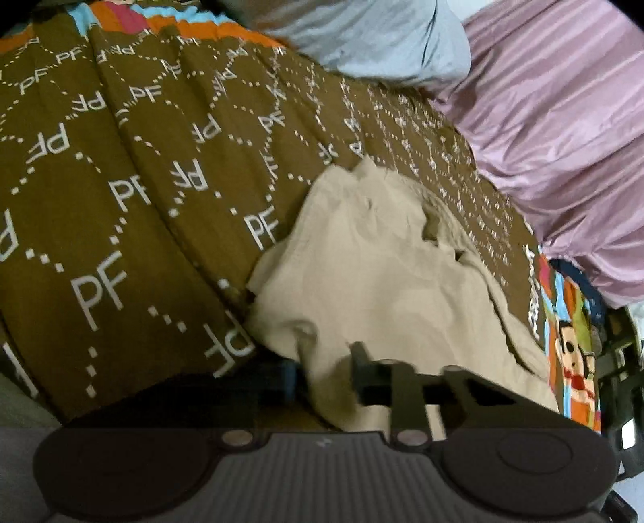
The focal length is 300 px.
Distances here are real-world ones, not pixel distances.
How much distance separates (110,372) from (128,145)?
0.495 ft

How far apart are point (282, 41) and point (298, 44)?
0.033 meters

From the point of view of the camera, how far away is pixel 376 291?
0.203 m

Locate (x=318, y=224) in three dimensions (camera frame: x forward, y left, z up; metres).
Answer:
(0.209, 0.003, 0.038)

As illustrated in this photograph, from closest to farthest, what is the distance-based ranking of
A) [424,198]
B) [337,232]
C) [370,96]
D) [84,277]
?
[84,277] → [337,232] → [424,198] → [370,96]

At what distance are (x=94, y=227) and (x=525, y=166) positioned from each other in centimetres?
122.0

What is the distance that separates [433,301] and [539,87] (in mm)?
1253

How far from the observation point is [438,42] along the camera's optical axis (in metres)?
0.572

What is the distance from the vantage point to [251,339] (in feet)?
0.529

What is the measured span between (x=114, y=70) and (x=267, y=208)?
20.9 cm

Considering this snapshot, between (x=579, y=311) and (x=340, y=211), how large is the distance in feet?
4.111

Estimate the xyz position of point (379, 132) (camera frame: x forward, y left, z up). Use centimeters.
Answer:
(47.0, -9.7, 25.3)

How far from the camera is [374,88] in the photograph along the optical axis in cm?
59.4

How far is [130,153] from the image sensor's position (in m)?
0.159

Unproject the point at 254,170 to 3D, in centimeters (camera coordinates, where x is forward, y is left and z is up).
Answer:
(23.3, 5.7, 9.0)

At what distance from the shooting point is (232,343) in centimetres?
15.6

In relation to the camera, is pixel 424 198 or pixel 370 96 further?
pixel 370 96

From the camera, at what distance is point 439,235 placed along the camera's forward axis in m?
0.305

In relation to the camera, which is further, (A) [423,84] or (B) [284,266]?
(A) [423,84]

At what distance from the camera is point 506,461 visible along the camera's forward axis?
4.5cm

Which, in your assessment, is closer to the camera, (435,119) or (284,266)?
(284,266)

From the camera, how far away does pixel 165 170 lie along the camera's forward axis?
0.169 metres

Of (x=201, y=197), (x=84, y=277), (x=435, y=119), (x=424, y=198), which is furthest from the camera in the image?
(x=435, y=119)
